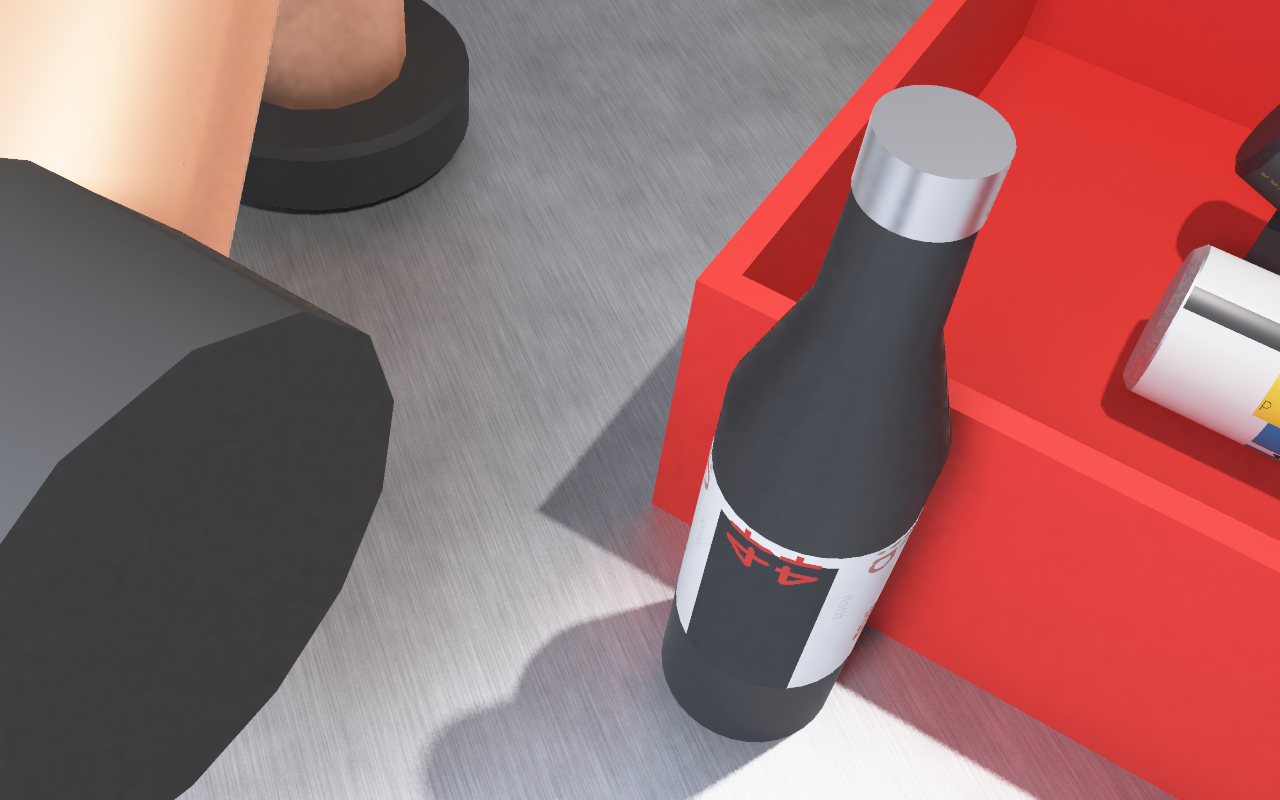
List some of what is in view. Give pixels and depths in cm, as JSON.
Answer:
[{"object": "bottle", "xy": [834, 428], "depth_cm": 29.4}]

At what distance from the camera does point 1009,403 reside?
0.52m

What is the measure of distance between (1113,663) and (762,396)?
0.17 m

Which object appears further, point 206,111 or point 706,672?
point 706,672

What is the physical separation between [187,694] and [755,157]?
1.450ft

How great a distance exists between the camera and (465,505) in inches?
18.02

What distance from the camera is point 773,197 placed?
1.320 feet

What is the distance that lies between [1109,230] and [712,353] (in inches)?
11.45

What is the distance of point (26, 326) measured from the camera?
17.1 centimetres

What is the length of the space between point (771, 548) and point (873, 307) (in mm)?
82

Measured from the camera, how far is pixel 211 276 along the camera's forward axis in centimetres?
19.2

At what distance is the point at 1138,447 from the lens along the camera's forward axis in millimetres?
507

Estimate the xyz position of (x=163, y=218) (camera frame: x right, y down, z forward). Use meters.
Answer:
(-0.086, -0.033, 0.223)

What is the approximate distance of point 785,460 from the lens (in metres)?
0.30

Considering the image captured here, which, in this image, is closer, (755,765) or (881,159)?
(881,159)

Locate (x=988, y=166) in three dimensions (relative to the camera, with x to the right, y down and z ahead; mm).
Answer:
(69, -46, 246)

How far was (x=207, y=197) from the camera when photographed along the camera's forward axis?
0.24 m

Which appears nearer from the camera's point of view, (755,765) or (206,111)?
(206,111)
